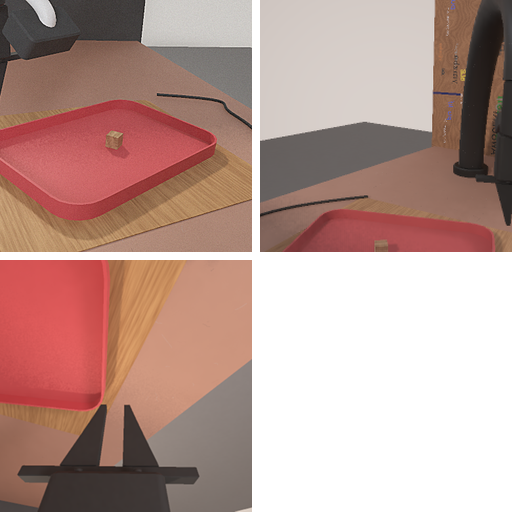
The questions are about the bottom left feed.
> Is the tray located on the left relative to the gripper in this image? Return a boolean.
True
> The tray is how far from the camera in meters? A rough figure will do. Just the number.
0.18
